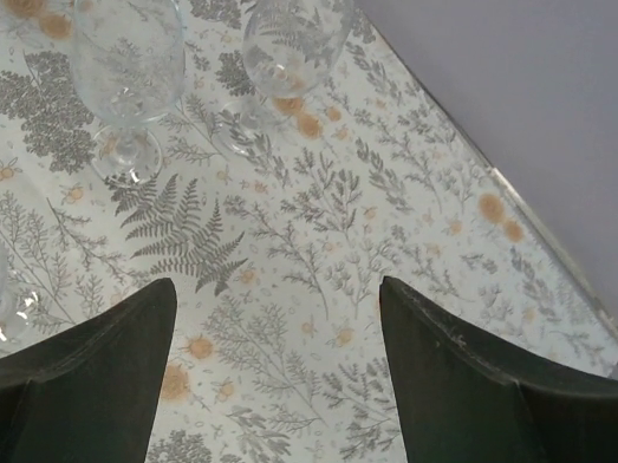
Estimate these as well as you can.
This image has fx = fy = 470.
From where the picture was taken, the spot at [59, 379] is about 7.1 cm away.
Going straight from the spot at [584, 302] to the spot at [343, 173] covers 36.3 cm.
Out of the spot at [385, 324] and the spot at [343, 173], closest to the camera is the spot at [385, 324].
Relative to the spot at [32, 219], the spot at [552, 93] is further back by 13.3 cm.
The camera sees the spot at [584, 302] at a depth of 61.5 cm.
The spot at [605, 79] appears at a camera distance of 48.4 cm.
